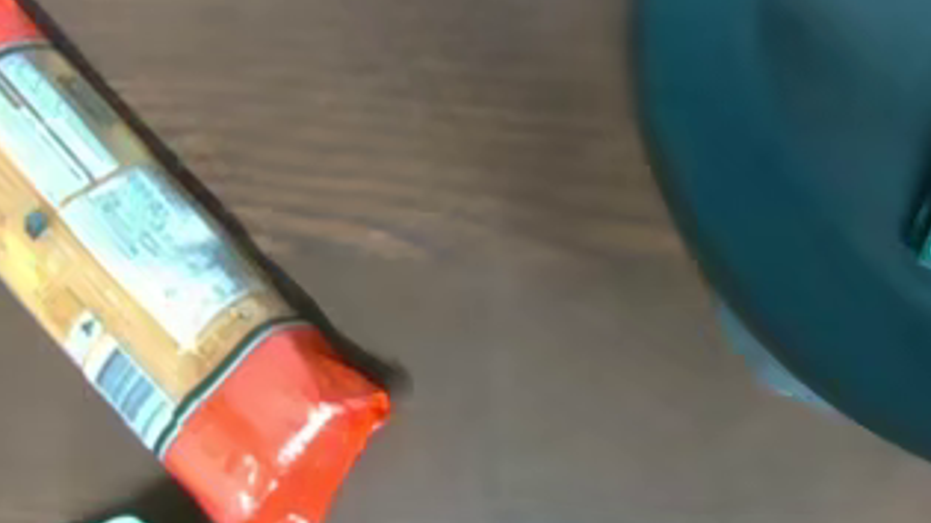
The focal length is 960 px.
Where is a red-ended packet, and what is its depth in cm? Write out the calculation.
Pixel: (223, 376)
Opposite edges: (44, 323), (190, 194)
Apparent size = √((190 - 44)² + (323 - 194)²) = 195 px
Real size ≈ 7.9 cm
Distance = focal length × real size / apparent size = 960 × 7.9 / 195 = 38.9 cm
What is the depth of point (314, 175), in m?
0.43
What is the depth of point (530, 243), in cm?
42.0
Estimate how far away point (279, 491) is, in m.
0.36
